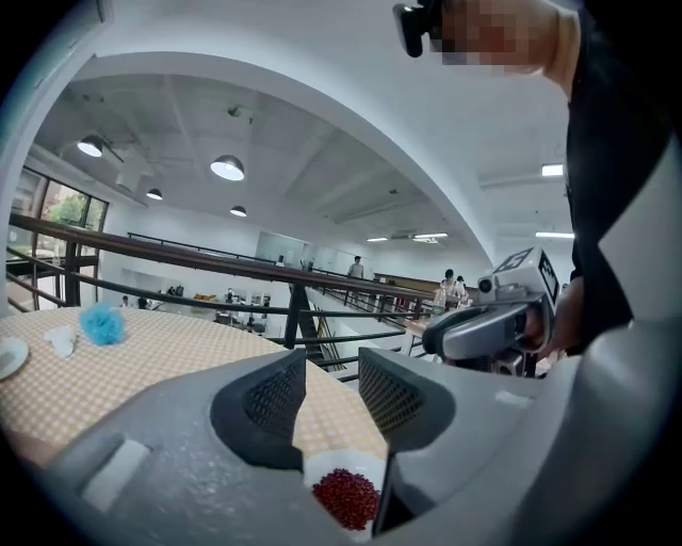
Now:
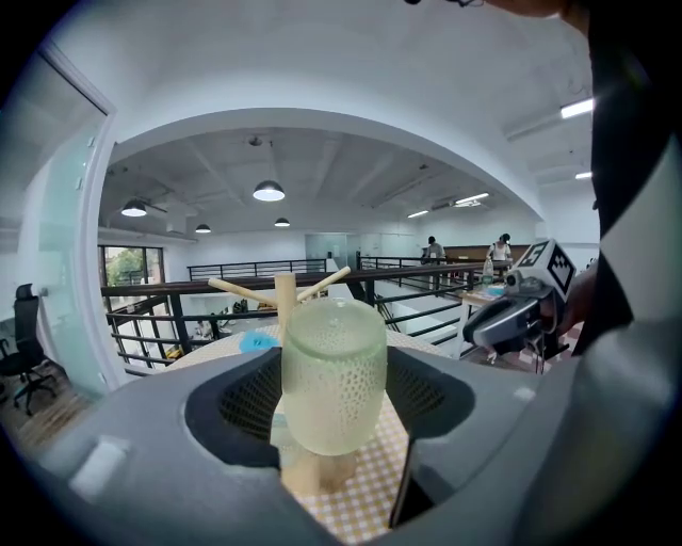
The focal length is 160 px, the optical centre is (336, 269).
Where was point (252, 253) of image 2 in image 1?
[199, 236]
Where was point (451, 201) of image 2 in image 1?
[410, 234]
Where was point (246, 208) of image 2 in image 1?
[206, 184]
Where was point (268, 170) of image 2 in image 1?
[240, 149]
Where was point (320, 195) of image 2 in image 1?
[287, 195]
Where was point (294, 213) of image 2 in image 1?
[254, 206]
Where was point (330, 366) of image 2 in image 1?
out of view
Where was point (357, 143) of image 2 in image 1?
[337, 151]
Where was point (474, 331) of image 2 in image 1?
moved
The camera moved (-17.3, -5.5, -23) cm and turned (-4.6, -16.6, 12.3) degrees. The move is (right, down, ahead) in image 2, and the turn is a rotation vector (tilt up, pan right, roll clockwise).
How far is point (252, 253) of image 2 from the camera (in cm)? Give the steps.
In image 1: (199, 236)
Lens distortion: too large to triangulate
Estimated depth ≈ 599.3 cm
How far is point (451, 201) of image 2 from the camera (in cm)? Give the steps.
In image 1: (410, 234)
Lens distortion: too large to triangulate
Estimated depth ≈ 483.1 cm
